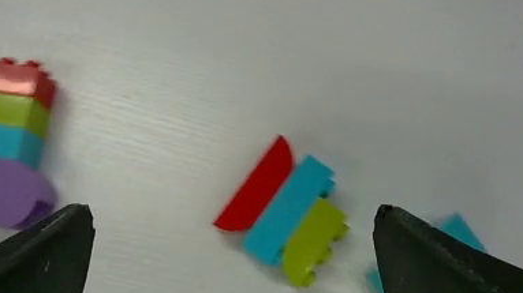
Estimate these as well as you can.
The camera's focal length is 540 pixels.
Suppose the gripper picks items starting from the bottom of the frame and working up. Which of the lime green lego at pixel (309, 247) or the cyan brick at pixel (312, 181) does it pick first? The lime green lego.
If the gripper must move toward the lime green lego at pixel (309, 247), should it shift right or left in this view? Right.
